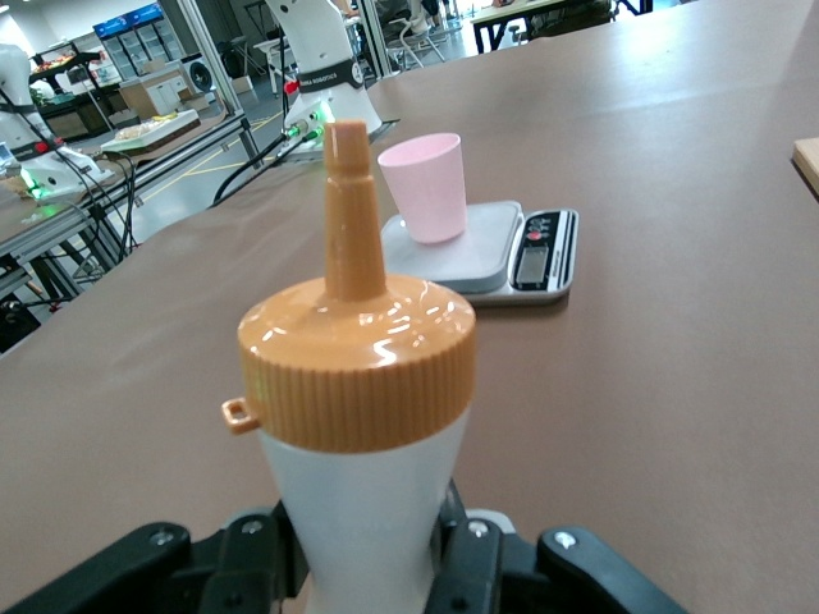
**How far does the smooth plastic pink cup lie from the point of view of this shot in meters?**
The smooth plastic pink cup sits 0.415 m from the camera.

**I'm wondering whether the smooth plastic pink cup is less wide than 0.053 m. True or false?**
false

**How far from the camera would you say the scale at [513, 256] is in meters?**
Along the camera's viewing axis, the scale at [513, 256] is 0.440 m out.

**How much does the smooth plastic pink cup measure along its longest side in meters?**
At its longest, the smooth plastic pink cup measures roughly 0.105 m.

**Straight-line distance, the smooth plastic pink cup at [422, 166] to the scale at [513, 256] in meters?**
The distance of the smooth plastic pink cup at [422, 166] from the scale at [513, 256] is about 0.112 m.

